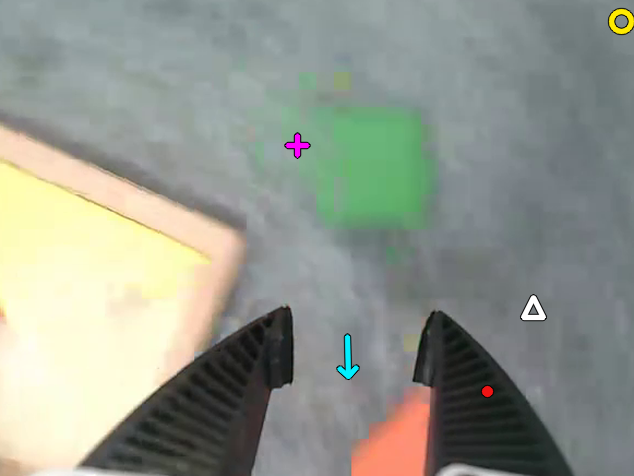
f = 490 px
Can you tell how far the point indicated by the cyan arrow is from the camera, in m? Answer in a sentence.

The range from the camera to the point indicated by the cyan arrow is 0.179m.

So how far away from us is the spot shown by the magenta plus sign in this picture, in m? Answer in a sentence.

The spot shown by the magenta plus sign sits 0.173m from the camera.

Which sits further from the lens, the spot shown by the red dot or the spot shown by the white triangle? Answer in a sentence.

Between the spot shown by the white triangle and the spot shown by the red dot, the object deeper in the scene is the spot shown by the white triangle.

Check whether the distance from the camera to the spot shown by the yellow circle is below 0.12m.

No

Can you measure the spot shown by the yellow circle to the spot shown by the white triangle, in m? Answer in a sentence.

As the crow flies, the spot shown by the yellow circle to the spot shown by the white triangle is 0.105m.

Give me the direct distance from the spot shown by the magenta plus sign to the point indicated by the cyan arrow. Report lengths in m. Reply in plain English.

Straight-line distance, the spot shown by the magenta plus sign to the point indicated by the cyan arrow: 0.085m.

